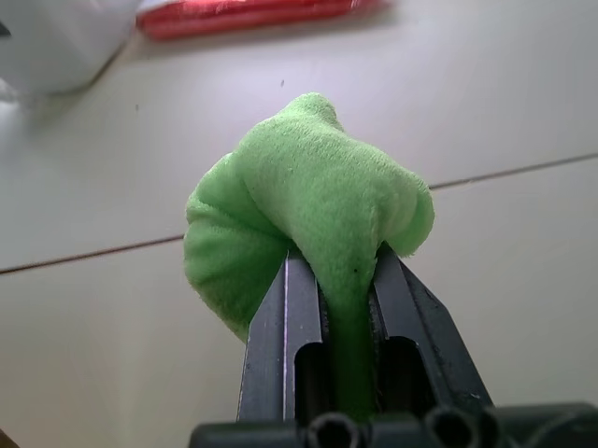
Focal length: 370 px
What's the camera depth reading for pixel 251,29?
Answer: 30.2 centimeters
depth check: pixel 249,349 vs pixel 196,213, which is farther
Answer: Pixel 196,213
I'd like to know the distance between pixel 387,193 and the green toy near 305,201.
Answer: 1.8 centimeters
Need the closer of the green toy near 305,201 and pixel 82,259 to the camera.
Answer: The green toy near 305,201
